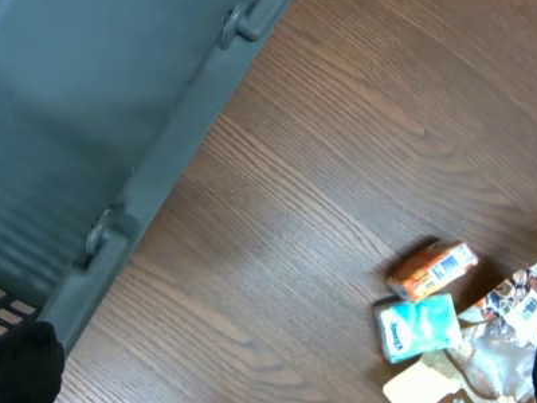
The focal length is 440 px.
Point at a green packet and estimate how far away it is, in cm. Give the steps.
Pixel: (418, 325)
Edge pixels: (379, 336), (455, 317)
Apparent size = √((455 − 379)² + (336 − 317)²) = 78 px
Physical size ≈ 7.7 cm
Depth = focal length × physical size / apparent size = 440 × 7.7 / 78 = 43.4 cm
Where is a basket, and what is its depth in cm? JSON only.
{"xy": [46, 67], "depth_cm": 40.7}
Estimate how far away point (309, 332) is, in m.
0.445
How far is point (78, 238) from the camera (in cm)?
40.4
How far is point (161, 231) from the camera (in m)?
0.436
